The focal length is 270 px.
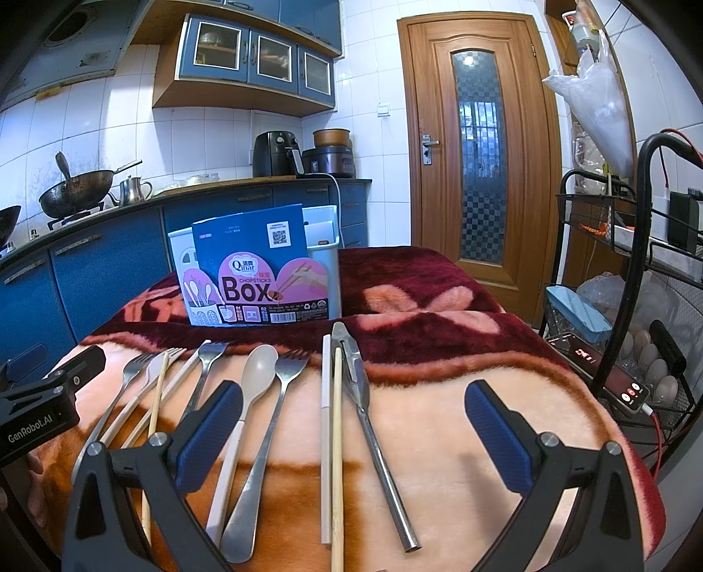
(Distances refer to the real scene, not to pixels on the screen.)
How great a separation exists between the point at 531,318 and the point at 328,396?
1.586 m

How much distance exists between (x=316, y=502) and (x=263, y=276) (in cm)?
20.3

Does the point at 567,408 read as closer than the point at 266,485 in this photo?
No

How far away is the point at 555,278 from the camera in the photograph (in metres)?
0.497

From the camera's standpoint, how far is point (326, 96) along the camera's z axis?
1342mm

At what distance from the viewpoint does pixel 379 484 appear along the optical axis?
11.3 cm

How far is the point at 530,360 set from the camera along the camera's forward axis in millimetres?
189

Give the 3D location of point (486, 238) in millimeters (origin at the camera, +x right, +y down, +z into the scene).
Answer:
(755, -376, 1355)

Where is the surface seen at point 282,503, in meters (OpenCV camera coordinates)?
(-0.034, 0.097, 0.103)

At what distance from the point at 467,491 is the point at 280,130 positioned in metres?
1.959

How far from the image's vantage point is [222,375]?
0.640ft

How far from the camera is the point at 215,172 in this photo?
3.954ft

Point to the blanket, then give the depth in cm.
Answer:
(440, 396), 16.9 cm

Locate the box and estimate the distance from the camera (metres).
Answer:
(259, 275), 0.250 metres

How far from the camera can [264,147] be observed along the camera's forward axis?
116.3 centimetres

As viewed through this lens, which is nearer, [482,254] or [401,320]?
[401,320]

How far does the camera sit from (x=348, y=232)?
1.521 m

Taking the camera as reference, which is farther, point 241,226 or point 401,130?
point 401,130

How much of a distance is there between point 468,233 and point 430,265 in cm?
114.7
